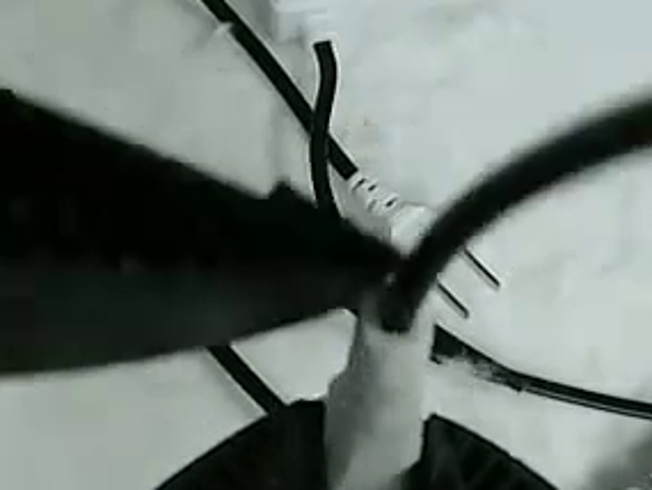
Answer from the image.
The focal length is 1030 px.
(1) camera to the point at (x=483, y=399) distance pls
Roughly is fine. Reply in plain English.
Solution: The point at (x=483, y=399) is at a depth of 282 mm.
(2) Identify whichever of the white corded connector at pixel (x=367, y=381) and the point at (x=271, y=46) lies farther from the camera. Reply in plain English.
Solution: Between the white corded connector at pixel (x=367, y=381) and the point at (x=271, y=46), the one lying at greater depth is the point at (x=271, y=46).
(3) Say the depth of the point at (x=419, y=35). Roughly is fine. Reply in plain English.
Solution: The point at (x=419, y=35) appears at a camera distance of 327 mm.
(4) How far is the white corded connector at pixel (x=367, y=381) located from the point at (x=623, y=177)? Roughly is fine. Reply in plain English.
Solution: The distance separating the white corded connector at pixel (x=367, y=381) and the point at (x=623, y=177) is roughly 223 mm.
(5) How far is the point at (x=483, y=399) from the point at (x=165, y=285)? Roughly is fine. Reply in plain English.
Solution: The segment joining the point at (x=483, y=399) and the point at (x=165, y=285) has a length of 211 mm.
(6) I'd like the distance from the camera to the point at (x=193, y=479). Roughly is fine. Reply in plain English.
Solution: The range from the camera to the point at (x=193, y=479) is 116 mm.
